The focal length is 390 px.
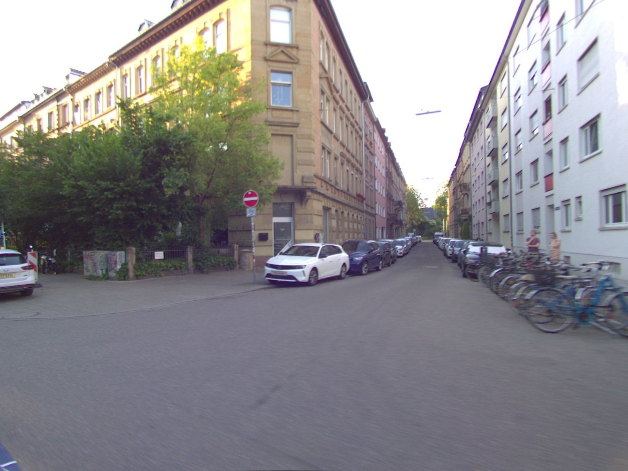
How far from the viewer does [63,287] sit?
13628 mm

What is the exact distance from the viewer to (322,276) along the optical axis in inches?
560

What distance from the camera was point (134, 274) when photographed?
1478cm

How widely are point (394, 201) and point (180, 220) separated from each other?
6295 cm

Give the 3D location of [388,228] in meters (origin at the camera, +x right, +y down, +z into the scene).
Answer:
(11.66, -1.12, 62.99)

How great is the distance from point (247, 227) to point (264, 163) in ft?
16.7

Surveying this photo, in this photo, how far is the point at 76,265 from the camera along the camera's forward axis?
58.0 feet

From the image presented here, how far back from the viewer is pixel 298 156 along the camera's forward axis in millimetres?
21198

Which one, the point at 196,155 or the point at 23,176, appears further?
the point at 23,176

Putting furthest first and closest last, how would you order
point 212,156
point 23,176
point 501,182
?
point 501,182 > point 23,176 > point 212,156

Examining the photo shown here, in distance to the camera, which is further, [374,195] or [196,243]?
[374,195]

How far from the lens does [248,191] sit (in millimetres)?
16014

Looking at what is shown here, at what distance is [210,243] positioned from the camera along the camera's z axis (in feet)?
67.9

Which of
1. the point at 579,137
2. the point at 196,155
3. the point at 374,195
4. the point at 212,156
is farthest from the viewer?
the point at 374,195

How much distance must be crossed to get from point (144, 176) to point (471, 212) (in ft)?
169

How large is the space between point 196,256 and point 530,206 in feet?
66.5

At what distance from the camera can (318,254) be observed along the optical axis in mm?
14198

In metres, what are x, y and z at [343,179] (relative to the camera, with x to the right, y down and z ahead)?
(2.15, -4.11, 29.67)

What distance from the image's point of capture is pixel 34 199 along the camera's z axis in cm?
1625

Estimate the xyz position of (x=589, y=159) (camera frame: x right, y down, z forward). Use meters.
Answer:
(10.68, -2.88, 16.03)

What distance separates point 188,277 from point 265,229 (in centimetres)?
535

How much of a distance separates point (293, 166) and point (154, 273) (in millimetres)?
9293
